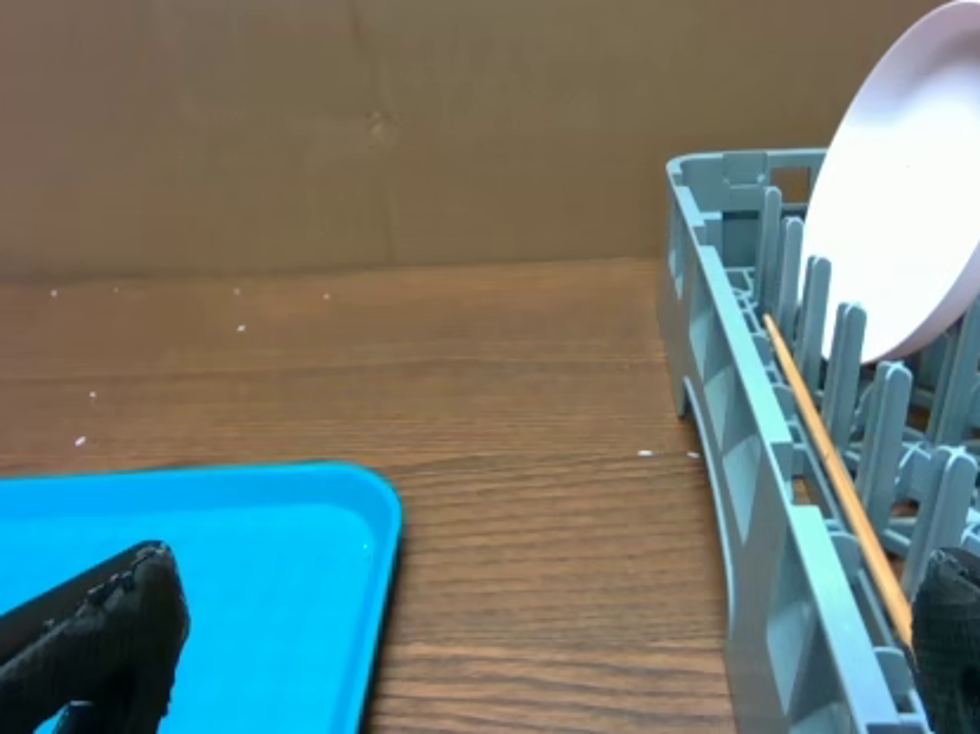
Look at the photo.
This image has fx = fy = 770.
What left-right shift would put the TCP in line with the grey peg rack located at x=745, y=395 (inches)? Roughly is fine.
Right 3 inches

If the gripper were to line up with the chopsticks located at x=834, y=463, would it shift left or right?
Right

I need to know whether the round white plate located at x=938, y=166 is less than 6 inches from the hand's fingertips. Yes or no?
No

The chopsticks located at x=834, y=463: how far in front of the fingers, along the direction the hand points (inches)? Roughly is fine.
8 inches

